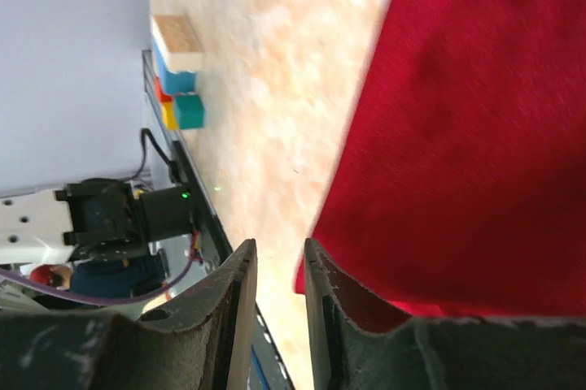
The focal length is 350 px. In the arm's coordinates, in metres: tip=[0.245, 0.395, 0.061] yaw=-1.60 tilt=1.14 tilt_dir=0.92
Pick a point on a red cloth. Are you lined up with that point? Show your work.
Red cloth: at (478, 217)
Spot straight below the gripper: (333, 233)
Error right in the image ≈ 0.063 m
Error up in the image ≈ 0.028 m
Image right, in the arm's axes = (cos(yaw), sin(yaw)) = (cos(-1.60), sin(-1.60)) = (-0.029, -1.000)
Image up, in the arm's axes = (-sin(yaw), cos(yaw)) = (1.000, -0.029)
Move = error right × image right + error up × image up = 0.063 × (-0.029, -1.000) + 0.028 × (1.000, -0.029) = (0.026, -0.064) m
Goal = tip + move = (0.245, 0.395) + (0.026, -0.064) = (0.271, 0.331) m
Length of the move = √(0.026² + (-0.064)²) = 0.069 m
Lined up (within 0.02 m)? 0.069 ≥ 0.02, so no
